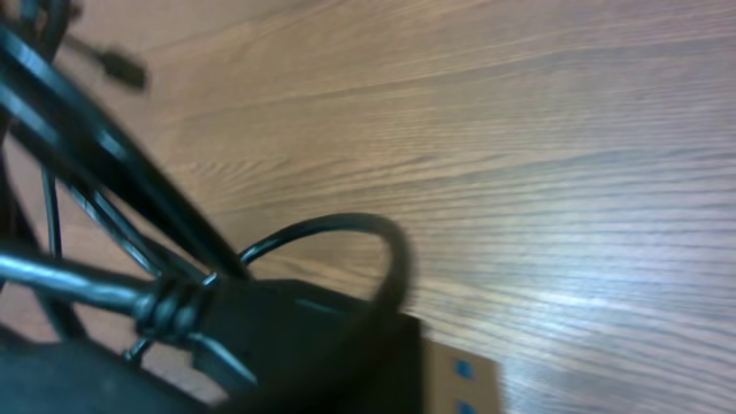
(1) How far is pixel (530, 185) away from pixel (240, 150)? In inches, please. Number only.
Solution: 15.0
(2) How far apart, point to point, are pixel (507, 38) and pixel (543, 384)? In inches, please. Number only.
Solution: 12.6
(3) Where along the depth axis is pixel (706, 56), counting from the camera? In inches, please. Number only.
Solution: 11.4
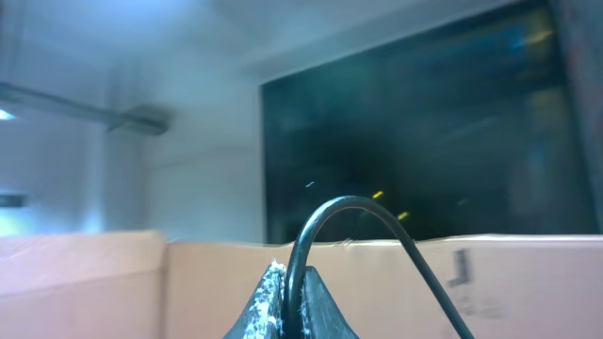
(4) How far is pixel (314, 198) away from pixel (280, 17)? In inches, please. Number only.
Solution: 50.6
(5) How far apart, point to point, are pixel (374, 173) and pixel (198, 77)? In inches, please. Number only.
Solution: 68.5
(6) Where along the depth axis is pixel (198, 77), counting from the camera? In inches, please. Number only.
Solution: 103.2
